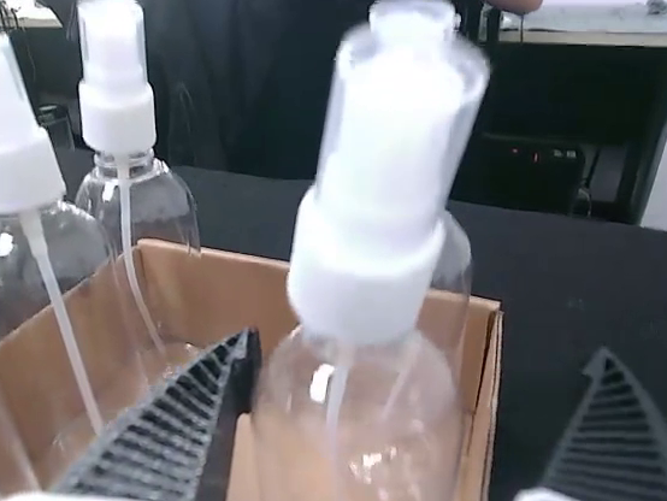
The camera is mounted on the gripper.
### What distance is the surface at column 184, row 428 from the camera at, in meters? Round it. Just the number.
0.09

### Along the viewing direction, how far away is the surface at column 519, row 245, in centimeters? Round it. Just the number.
30

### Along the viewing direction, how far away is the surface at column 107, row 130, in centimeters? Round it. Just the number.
16

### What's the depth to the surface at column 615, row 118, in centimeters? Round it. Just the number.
129

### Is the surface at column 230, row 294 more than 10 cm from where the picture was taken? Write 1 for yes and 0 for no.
1

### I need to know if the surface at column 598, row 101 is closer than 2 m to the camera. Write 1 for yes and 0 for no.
1

